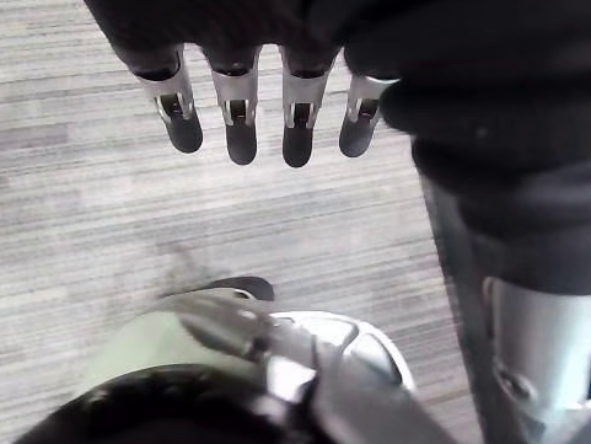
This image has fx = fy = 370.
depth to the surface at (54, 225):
52.6 cm
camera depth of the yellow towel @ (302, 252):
No yellow towel in this image
